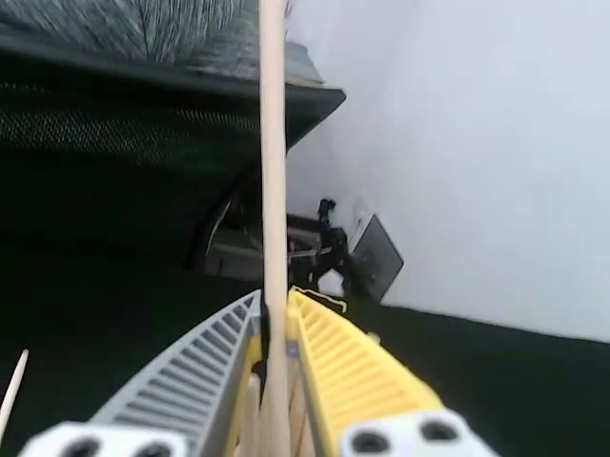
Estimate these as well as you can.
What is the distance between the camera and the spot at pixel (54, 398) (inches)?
11.6
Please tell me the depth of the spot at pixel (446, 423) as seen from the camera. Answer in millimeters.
76
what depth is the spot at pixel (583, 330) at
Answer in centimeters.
71.6
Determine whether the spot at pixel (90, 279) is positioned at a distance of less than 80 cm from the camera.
Yes.
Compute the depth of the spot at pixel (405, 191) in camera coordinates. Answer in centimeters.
125.7
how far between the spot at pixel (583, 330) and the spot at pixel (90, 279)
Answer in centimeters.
74.7
